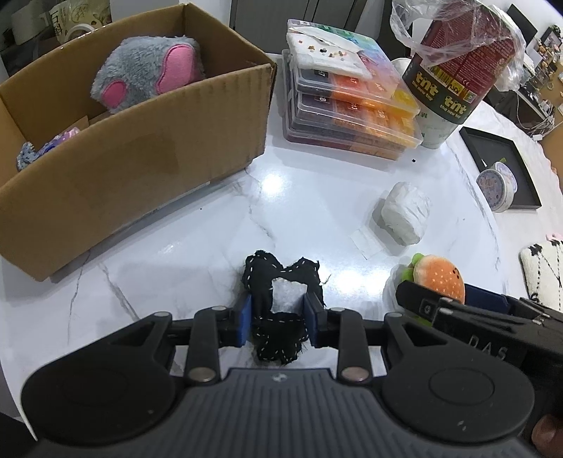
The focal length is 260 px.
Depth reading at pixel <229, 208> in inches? 7.8 inches.
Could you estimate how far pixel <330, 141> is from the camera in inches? 9.3 inches.
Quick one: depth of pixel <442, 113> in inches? 9.1 inches.
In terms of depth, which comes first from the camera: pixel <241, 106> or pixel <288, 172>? Pixel <241, 106>.
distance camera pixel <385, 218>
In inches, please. 8.1 inches.
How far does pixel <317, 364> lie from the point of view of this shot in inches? 6.2 inches.
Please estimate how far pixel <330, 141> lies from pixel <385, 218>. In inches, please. 3.6 inches.
